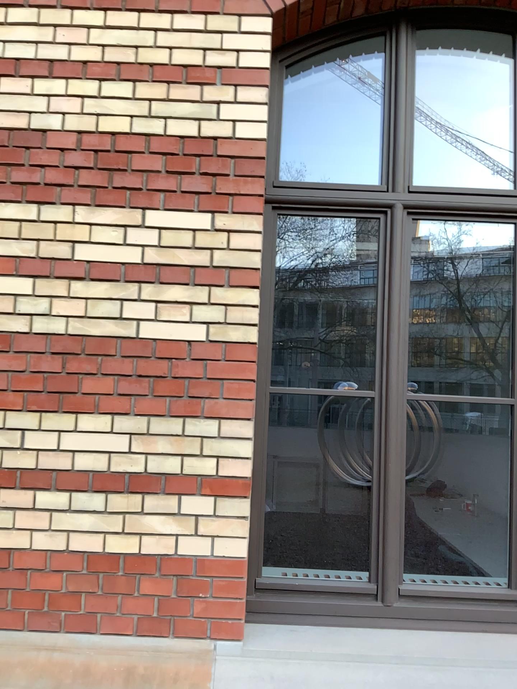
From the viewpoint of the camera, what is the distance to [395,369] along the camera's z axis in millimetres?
2328

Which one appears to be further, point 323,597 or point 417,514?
point 417,514

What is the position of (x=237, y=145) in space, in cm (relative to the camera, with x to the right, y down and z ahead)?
(-8, -73, 218)

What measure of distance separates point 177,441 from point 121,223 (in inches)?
33.0

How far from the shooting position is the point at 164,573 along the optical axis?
204 cm

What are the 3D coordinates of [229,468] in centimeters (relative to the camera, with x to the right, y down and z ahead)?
(-10, 48, 208)

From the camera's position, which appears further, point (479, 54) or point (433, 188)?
point (479, 54)

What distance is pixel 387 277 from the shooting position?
93.2 inches

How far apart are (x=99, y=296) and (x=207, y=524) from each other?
0.92 meters

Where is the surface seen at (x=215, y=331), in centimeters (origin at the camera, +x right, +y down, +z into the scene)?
(-15, -2, 211)

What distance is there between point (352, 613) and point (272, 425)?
0.79 m

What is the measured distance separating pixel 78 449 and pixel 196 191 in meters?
1.05

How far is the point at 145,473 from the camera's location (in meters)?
2.07

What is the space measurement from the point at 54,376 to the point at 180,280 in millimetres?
585

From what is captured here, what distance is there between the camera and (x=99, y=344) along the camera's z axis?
211 cm

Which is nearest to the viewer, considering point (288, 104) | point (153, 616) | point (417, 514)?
point (153, 616)

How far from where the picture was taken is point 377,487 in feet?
7.66

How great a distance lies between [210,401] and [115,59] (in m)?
1.36

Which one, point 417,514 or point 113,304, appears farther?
point 417,514

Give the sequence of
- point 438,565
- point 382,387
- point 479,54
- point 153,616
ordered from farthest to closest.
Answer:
point 438,565 > point 479,54 > point 382,387 > point 153,616

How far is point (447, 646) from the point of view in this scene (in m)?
2.06

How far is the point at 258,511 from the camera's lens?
2.44 m

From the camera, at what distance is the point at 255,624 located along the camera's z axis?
213 cm
